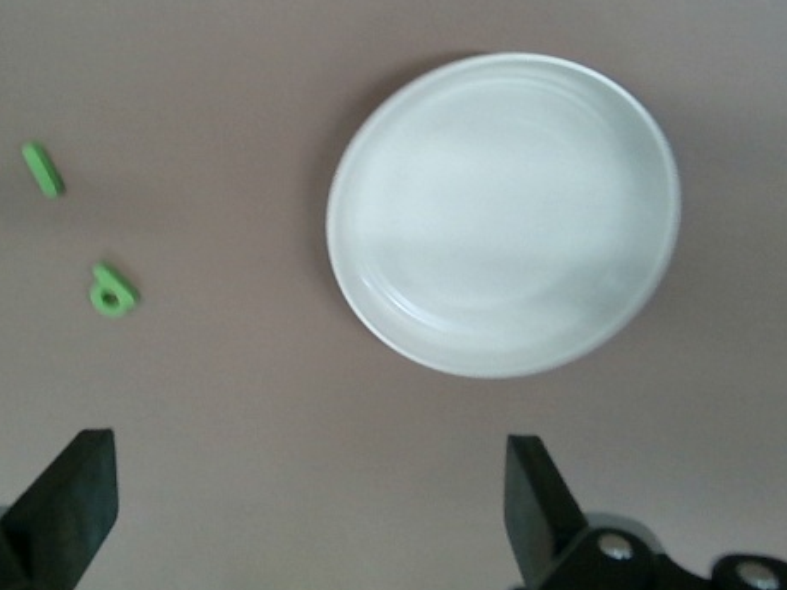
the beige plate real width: 20.0 centimeters
